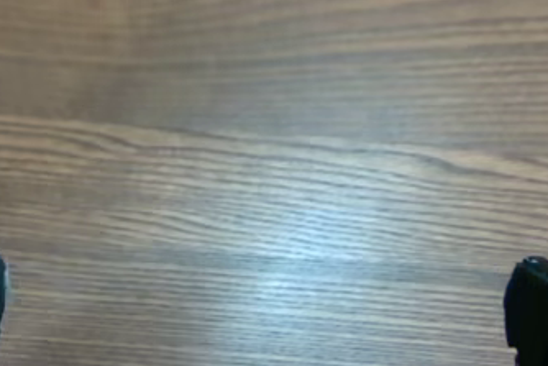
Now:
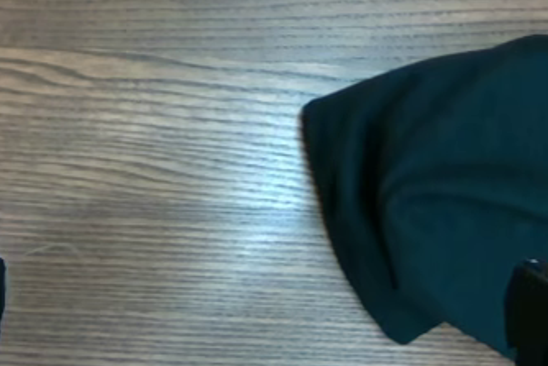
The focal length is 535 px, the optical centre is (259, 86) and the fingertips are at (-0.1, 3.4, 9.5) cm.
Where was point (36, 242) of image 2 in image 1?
[86, 282]
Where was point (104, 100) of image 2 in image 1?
[146, 164]
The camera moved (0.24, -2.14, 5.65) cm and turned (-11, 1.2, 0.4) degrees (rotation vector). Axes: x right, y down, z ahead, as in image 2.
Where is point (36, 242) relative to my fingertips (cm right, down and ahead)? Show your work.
In image 1: (86, 282)
Lens distortion: small
Corrected for the turn = (86, 282) rotated by (11, -1.2, -0.4) degrees = (83, 174)
Parallax in y = 174 - 242 = -68 px
Pixels from centre = 174 - 86 = 88 px
Depth = (focal length * move down - pixels from centre * move ahead) / parallax = (535 * (-2.14) - 88 * 5.65) / (-68) = (-1144.9 - 497.2) / (-68) = -1642.1 / (-68) = 24.1 cm
Right of the camera = (x - centre x) * depth / focal length = (36 - 259) * 24.1 / 535 = -10.0 cm
Down from the camera = (y - centre y) * depth / focal length = (242 - 86) * 24.1 / 535 = 7.0 cm
From the fingertips = (right, down, depth) - fingertips = (-10.0, 7.0, 24.1) - (-0.1, 3.4, 9.5) = (-9.9, 3.6, 14.6) cm
Would the fingertips close on that exact spot? no
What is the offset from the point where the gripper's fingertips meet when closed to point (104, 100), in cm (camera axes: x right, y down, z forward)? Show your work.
In image 1: (146, 164)
Lens distortion: small
Corrected for the turn = (146, 164) rotated by (11, -1.2, -0.4) degrees = (136, 62)
Parallax in y = 62 - 100 = -38 px
Pixels from centre = 62 - 86 = -24 px
Depth = (focal length * move down - pixels from centre * move ahead) / parallax = (535 * (-2.14) - (-24) * 5.65) / (-38) = (-1144.9 - (-135.6)) / (-38) = -1009.3 / (-38) = 26.6 cm
Right of the camera = (x - centre x) * depth / focal length = (104 - 259) * 26.6 / 535 = -7.7 cm
Down from the camera = (y - centre y) * depth / focal length = (100 - 86) * 26.6 / 535 = 0.7 cm
From the fingertips = (right, down, depth) - fingertips = (-7.7, 0.7, 26.6) - (-0.1, 3.4, 9.5) = (-7.6, -2.7, 17.1) cm
Would the fingertips close on that exact spot? no
